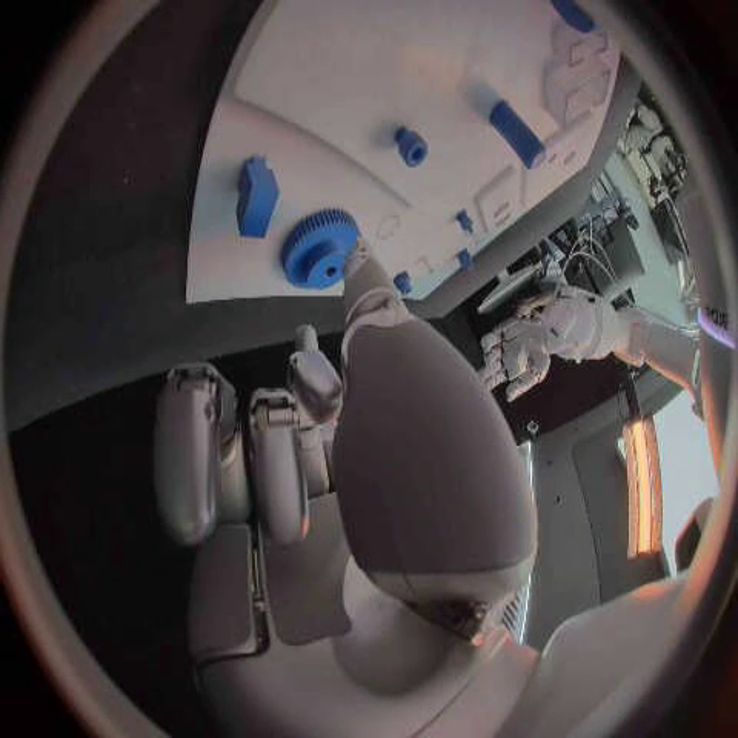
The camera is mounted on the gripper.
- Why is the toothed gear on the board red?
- The toothed gear isn't red; it's blue.
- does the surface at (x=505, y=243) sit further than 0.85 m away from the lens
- No
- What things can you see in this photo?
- I can see a robot hand in the foreground, a pale board with a gear and other blue parts on it, another robotic hand, some cables and a glowing orange light.
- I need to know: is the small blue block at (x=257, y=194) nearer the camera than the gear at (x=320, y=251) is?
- Yes
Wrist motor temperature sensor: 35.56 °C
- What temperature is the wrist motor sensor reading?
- The wrist motor temperature sensor reads 35.56 °C.
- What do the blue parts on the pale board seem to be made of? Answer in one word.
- Plastic
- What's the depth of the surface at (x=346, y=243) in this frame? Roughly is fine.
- Around 0.14 m
